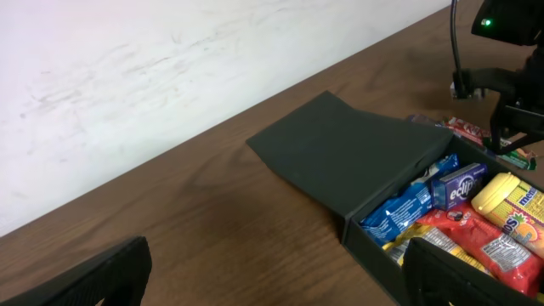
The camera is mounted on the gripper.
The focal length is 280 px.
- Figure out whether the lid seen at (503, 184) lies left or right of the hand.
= right
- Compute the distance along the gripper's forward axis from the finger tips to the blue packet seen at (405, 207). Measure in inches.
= 8.3
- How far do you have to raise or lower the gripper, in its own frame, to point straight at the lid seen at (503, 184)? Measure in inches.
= down by 3.8
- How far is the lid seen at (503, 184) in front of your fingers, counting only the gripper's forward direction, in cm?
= 19.5
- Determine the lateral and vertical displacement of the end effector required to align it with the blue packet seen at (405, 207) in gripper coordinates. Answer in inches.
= right by 6.5; down by 5.6
